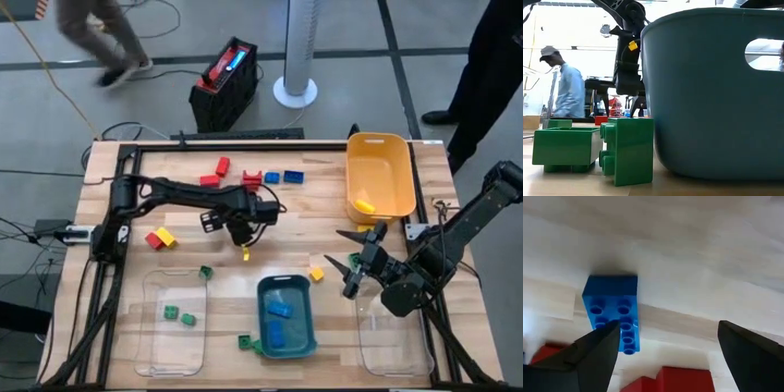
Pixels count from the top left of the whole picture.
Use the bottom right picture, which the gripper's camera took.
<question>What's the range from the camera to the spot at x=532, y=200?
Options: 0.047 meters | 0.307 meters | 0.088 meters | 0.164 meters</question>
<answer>0.088 meters</answer>
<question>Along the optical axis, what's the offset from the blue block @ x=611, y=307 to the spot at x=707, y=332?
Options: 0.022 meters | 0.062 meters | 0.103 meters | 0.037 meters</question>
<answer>0.062 meters</answer>
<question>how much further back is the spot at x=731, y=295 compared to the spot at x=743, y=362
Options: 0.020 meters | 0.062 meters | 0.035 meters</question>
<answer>0.062 meters</answer>
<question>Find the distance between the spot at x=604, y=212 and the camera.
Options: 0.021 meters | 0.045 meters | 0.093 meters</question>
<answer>0.093 meters</answer>
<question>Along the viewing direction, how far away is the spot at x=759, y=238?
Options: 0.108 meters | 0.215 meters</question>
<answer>0.108 meters</answer>
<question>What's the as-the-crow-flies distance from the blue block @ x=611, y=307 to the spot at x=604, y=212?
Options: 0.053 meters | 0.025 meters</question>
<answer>0.053 meters</answer>
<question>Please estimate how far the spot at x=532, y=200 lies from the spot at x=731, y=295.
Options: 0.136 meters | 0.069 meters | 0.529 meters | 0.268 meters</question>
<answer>0.136 meters</answer>
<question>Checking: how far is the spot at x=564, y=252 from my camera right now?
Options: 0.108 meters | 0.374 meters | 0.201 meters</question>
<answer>0.108 meters</answer>
